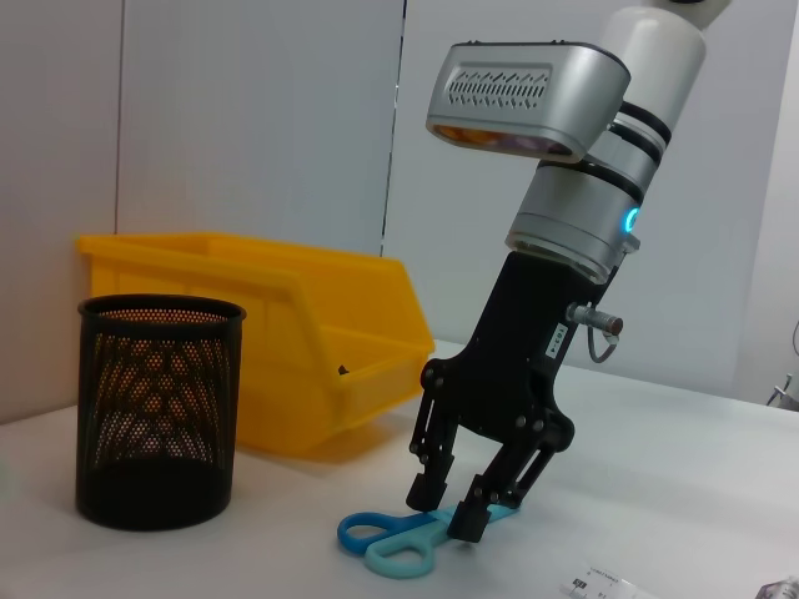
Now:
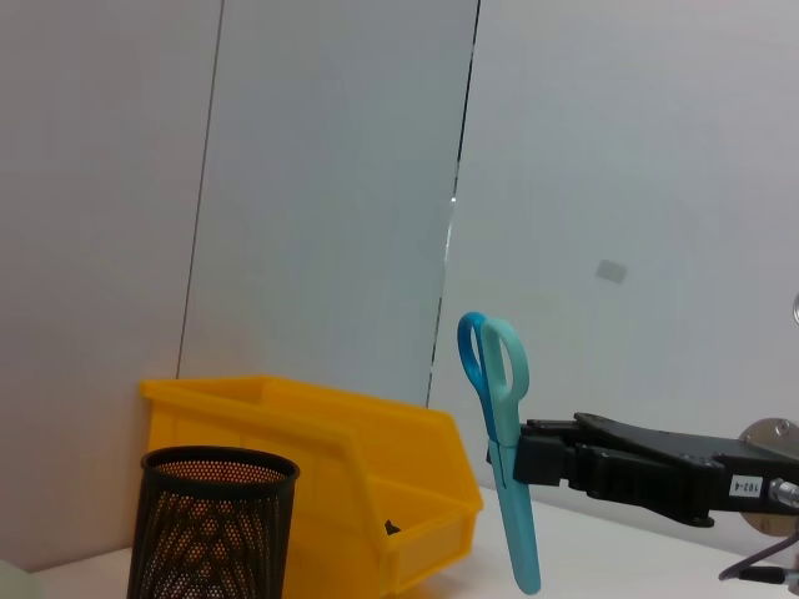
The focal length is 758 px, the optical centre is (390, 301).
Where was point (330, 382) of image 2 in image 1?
[280, 240]
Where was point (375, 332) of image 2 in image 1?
[324, 189]
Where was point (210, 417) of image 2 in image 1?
[152, 268]
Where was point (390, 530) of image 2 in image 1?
[342, 372]
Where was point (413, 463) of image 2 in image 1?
[365, 311]
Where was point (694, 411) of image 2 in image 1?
[643, 255]
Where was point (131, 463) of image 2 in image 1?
[74, 317]
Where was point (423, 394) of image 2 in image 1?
[377, 254]
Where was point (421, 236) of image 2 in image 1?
[369, 87]
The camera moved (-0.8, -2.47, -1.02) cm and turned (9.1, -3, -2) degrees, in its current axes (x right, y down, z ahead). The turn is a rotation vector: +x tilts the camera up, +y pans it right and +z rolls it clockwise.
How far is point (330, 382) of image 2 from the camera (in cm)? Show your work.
In image 1: (280, 240)
Lens distortion: small
Corrected for the turn = (280, 240) rotated by (-9.1, 3, 2) degrees = (320, 358)
Shift in y = 358 − 382 = -24 px
Pixels from centre = 358 − 301 = 57 px
Depth = (focal length × move down − pixels from centre × move ahead) ÷ shift = (758 × (-2.47) − 57 × (-1.02)) ÷ (-24) = (-1872.26 − (-58.14)) ÷ (-24) = -1814.12 ÷ (-24) = 75.6 cm
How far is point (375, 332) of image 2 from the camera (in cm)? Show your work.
In image 1: (324, 189)
Lens distortion: small
Corrected for the turn = (324, 189) rotated by (-9.1, 3, 2) degrees = (366, 309)
Shift in y = 309 − 332 = -23 px
Pixels from centre = 309 − 301 = 8 px
Depth = (focal length × move down − pixels from centre × move ahead) ÷ shift = (758 × (-2.47) − 8 × (-1.02)) ÷ (-23) = (-1872.26 − (-8.16)) ÷ (-23) = -1864.1 ÷ (-23) = 81.0 cm
